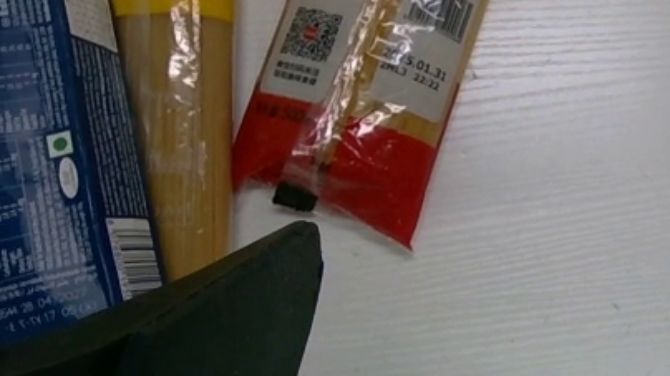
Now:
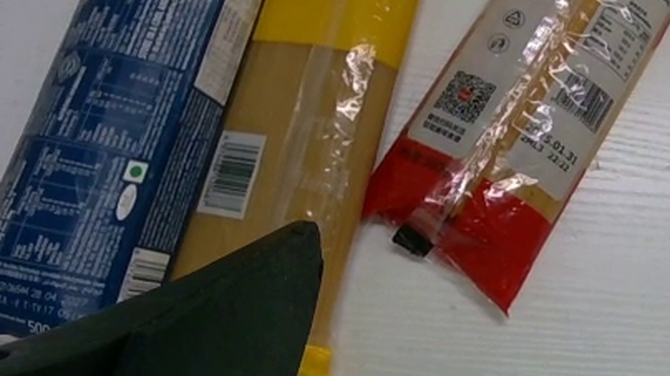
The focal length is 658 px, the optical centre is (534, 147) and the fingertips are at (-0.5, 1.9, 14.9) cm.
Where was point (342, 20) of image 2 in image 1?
out of view
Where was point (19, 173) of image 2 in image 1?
out of view
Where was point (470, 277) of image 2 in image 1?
[363, 220]
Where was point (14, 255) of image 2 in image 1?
out of view
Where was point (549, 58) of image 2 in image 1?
out of view
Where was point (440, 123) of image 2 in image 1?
[291, 68]
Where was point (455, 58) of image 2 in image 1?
out of view
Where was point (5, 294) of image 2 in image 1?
out of view
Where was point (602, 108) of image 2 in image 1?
[462, 15]
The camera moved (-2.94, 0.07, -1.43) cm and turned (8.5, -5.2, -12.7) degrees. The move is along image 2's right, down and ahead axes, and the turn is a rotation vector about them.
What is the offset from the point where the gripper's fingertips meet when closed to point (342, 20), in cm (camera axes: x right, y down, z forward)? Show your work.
Same point in image 1: out of view, so can't triangulate
Depth ≈ 30.4 cm
Right of the camera = (x - centre x) × depth / focal length = (342 - 534) × 30.4 / 658 = -8.9 cm
Down from the camera = (y - centre y) × depth / focal length = (20 - 147) × 30.4 / 658 = -5.9 cm
From the fingertips = (right, down, depth) - fingertips = (-8.9, -5.9, 30.4) - (-0.5, 1.9, 14.9) = (-8.4, -7.8, 15.5) cm
Between the fingers? no
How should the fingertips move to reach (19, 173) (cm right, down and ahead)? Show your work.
Same point in image 1: out of view, so can't triangulate
Depth ≈ 25.1 cm
Right of the camera ≈ -20.0 cm
Down from the camera ≈ 1.0 cm
From the fingertips = (right, down, depth) - fingertips = (-20.0, 1.0, 25.1) - (-0.5, 1.9, 14.9) = (-19.5, -0.9, 10.2) cm
Between the fingers? no
